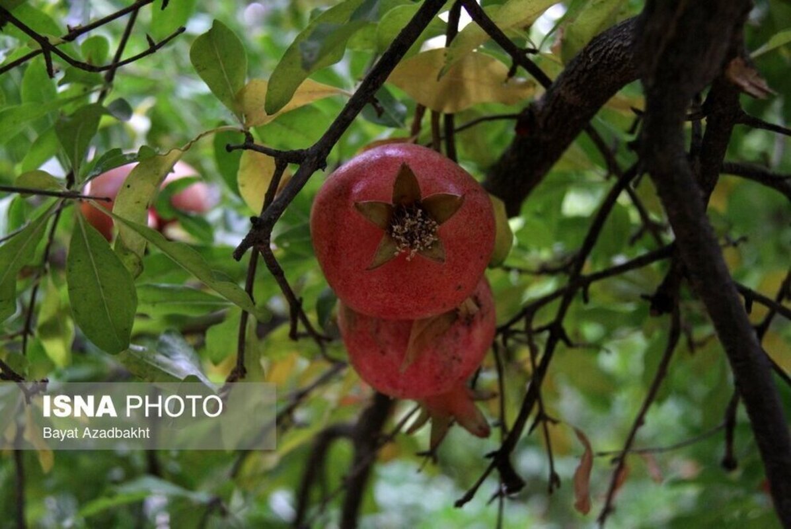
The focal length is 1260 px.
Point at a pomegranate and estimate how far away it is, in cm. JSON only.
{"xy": [402, 232], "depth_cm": 51.5}
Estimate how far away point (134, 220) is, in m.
0.561
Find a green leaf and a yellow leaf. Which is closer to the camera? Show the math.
Green leaf: at (195, 266), depth ≈ 54.7 cm
Yellow leaf: at (458, 81), depth ≈ 60.4 cm
Compare the depths: 54.7 < 60.4
Answer: green leaf
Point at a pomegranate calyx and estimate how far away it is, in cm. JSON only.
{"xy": [409, 220], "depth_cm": 51.6}
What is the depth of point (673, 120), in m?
0.426
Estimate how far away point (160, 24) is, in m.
0.720
